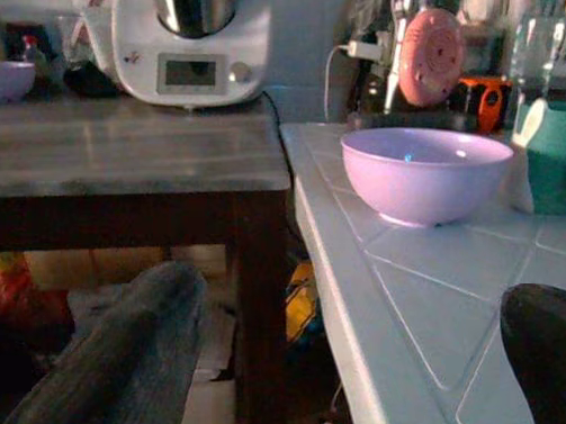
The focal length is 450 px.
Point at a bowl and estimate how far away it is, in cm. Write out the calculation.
Location: (423, 178)
Opposite edges: (349, 177), (502, 177)
Size in pixels = 502 − 349 = 153 px
True size ≈ 12.2 cm
Depth = focal length × true size ÷ size in pixels = 450 × 12.2 ÷ 153 = 35.9 cm
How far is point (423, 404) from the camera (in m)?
0.203
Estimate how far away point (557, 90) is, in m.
0.854
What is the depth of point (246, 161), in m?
0.566
